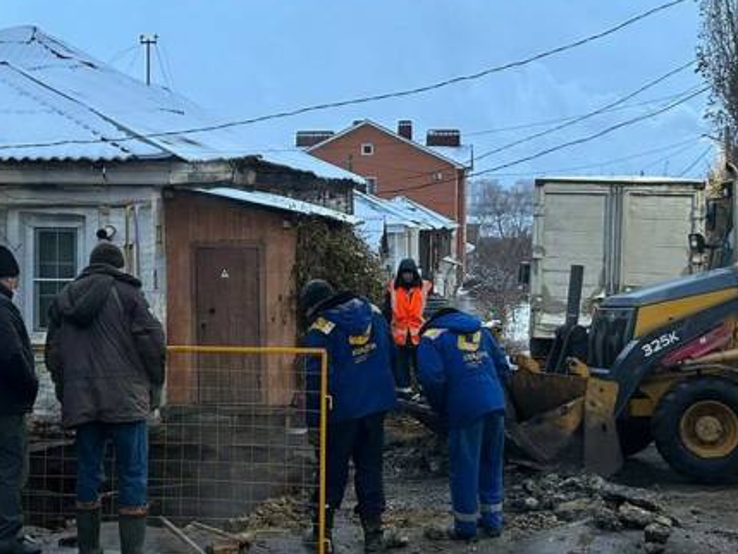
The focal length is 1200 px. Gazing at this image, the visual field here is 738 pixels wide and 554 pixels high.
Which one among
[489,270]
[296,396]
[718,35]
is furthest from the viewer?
[489,270]

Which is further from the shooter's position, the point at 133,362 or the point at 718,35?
the point at 718,35

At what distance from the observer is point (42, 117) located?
640 inches

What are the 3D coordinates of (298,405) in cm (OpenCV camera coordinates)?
(-56, 100, 936)

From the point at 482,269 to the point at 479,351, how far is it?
4490cm

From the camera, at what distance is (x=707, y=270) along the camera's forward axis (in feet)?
38.8

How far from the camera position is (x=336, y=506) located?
7877mm

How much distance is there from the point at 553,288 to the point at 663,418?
25.4ft

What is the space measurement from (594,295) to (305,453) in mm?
9676

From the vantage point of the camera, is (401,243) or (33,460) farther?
(401,243)

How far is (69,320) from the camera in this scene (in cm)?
627

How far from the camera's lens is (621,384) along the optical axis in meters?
10.3

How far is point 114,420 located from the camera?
623 centimetres

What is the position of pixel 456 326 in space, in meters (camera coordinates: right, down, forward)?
(0.58, 0.33, 7.99)

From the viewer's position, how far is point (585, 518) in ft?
27.7

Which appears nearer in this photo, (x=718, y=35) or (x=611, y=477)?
(x=611, y=477)

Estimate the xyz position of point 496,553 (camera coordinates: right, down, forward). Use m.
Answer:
(0.78, 1.71, 7.48)

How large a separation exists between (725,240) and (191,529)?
6009 millimetres

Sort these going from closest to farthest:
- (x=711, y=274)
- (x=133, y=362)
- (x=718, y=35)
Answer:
(x=133, y=362)
(x=711, y=274)
(x=718, y=35)

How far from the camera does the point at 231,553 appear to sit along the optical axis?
765cm

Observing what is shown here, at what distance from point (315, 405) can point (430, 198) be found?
5048 cm

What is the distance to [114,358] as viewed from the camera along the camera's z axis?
625 cm

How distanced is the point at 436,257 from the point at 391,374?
3139cm
